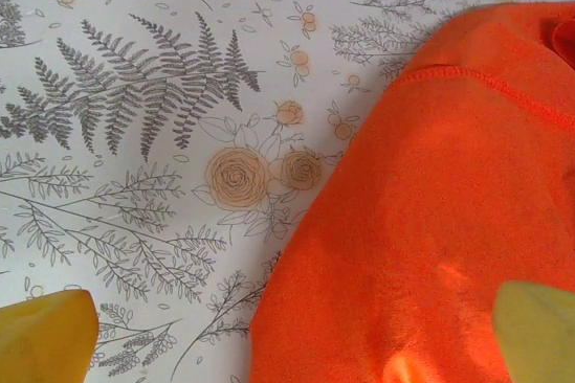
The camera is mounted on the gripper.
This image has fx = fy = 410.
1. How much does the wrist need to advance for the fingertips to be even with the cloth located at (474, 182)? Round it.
13 cm
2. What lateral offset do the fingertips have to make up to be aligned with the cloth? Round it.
right 10 cm
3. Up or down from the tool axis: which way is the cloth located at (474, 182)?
down
